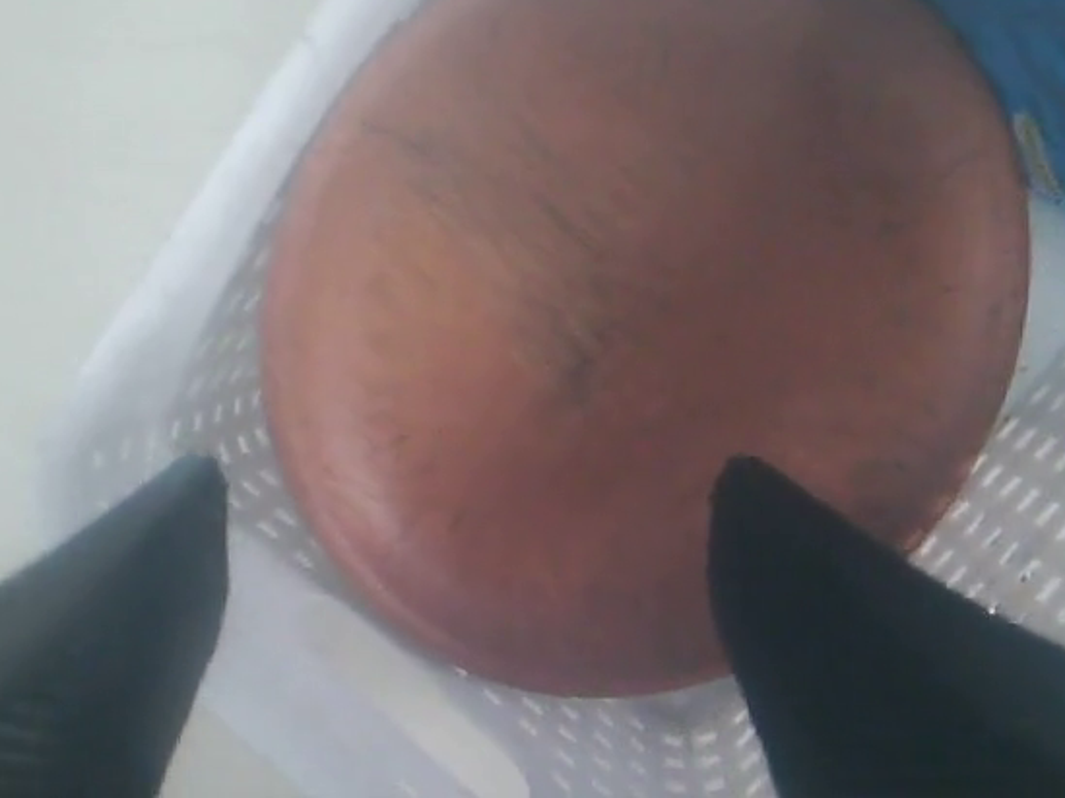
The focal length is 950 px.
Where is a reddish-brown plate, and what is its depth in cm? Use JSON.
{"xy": [637, 296], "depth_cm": 18.1}
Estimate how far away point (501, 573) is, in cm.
17.7
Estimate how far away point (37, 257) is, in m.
0.25
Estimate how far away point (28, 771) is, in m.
0.07
